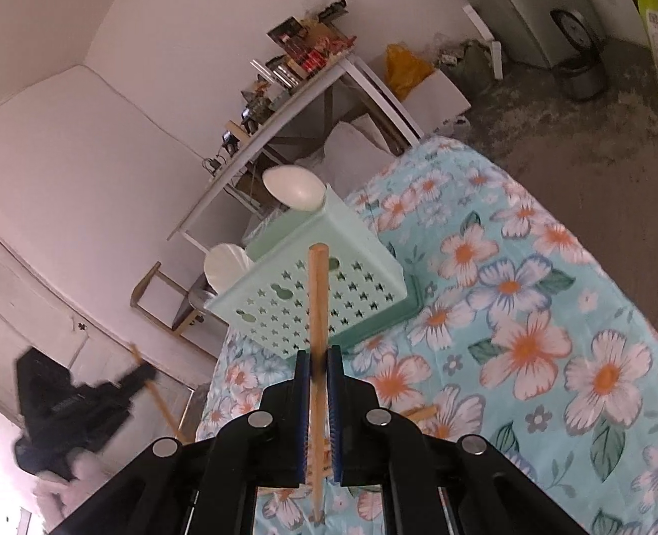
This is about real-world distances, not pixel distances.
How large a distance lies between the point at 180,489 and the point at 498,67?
2.323m

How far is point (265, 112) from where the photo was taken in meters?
1.312

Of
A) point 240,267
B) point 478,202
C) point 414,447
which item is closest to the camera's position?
point 414,447

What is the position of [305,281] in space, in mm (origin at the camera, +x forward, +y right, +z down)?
(287, -21, 13)

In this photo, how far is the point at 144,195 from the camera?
198.8 cm

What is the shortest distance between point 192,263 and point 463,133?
6.254 ft

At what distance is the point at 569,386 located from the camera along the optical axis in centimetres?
14.3

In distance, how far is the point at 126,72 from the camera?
1956mm

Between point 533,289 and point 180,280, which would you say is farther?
point 180,280

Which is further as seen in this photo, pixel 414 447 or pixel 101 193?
pixel 101 193

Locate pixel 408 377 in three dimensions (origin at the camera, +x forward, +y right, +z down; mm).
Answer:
(250, 69, 94)

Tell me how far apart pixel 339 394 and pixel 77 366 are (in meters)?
2.031

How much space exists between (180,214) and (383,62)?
1.868 m

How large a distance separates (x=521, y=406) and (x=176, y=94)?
2.890 metres

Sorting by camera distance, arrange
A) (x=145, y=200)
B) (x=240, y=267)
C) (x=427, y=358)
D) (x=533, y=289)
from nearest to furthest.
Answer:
(x=533, y=289), (x=427, y=358), (x=240, y=267), (x=145, y=200)

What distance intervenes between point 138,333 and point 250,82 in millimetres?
1961

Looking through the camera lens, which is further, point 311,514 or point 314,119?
point 314,119

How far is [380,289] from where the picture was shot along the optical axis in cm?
29.0

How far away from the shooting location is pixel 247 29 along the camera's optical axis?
1719mm

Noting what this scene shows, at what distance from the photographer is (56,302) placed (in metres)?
1.354

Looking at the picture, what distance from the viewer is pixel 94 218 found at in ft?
5.340

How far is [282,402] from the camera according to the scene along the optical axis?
92 millimetres

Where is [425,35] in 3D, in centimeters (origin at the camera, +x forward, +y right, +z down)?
(159.6, 67.2, -158.7)
